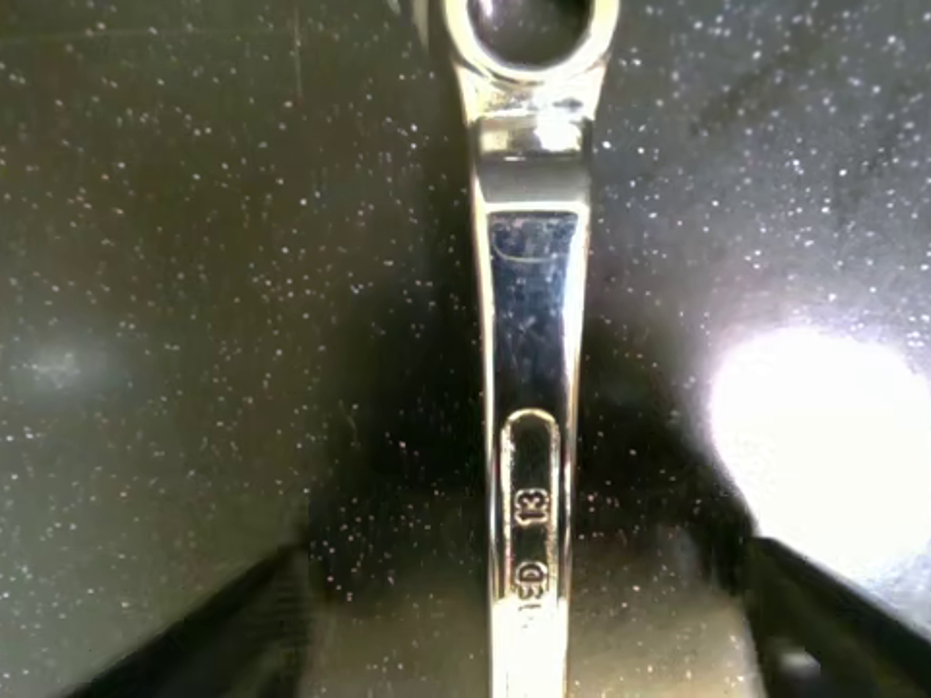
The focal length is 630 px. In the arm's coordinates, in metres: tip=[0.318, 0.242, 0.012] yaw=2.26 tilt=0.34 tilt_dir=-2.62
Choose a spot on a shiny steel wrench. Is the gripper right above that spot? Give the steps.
Shiny steel wrench: pixel (530, 369)
Spot straight below the gripper: (514, 583)
Error right in the picture ≈ 0.002 m
Error up in the picture ≈ 0.034 m
Picture right, in the arm's axes = (cos(yaw), sin(yaw)) = (cos(2.26), sin(2.26)) = (-0.636, 0.772)
Picture up, in the arm's axes = (-sin(yaw), cos(yaw)) = (-0.772, -0.636)
Move = error right × picture right + error up × picture up = 0.002 × (-0.636, 0.772) + 0.034 × (-0.772, -0.636) = (-0.028, -0.020) m
Goal = tip + move = (0.318, 0.242) + (-0.028, -0.020) = (0.290, 0.222) m
Length of the move = √((-0.028)² + (-0.020)²) = 0.034 m
Lined up (within 0.02 m)? 0.034 ≥ 0.02, so no
